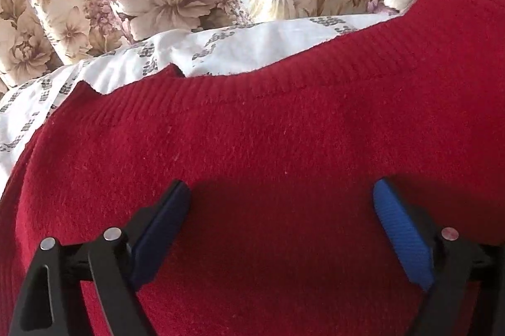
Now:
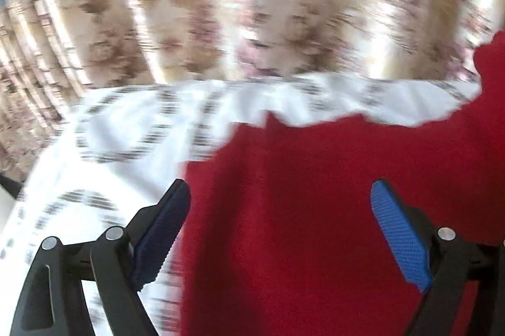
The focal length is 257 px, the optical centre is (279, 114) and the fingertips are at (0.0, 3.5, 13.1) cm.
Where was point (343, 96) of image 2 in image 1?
[172, 51]
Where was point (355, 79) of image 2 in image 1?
[210, 31]
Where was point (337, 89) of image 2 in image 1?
[170, 45]
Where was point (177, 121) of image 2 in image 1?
[45, 107]
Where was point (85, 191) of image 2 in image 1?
out of view
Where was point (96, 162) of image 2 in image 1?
out of view
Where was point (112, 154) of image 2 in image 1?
[0, 146]
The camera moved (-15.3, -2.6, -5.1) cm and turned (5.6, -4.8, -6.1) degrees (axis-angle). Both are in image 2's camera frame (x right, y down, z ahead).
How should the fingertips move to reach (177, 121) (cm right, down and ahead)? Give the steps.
Same point in image 1: (45, 107)
Lens distortion: too large to triangulate
Depth by eye: about 29.6 cm
Right of the camera: about -12.4 cm
Down from the camera: about 0.9 cm
Offset = (right, down, depth) - fingertips = (-12.4, 0.9, 29.6) - (0.0, 3.5, 13.1) = (-12.4, -2.6, 16.5) cm
Would the fingertips close on that exact spot? no
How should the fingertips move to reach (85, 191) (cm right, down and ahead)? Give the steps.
Same point in image 1: out of view, so can't triangulate
Depth by eye: about 22.3 cm
Right of the camera: about -22.4 cm
Down from the camera: about 9.0 cm
Offset = (right, down, depth) - fingertips = (-22.4, 9.0, 22.3) - (0.0, 3.5, 13.1) = (-22.4, 5.5, 9.2) cm
Would the fingertips close on that exact spot? no
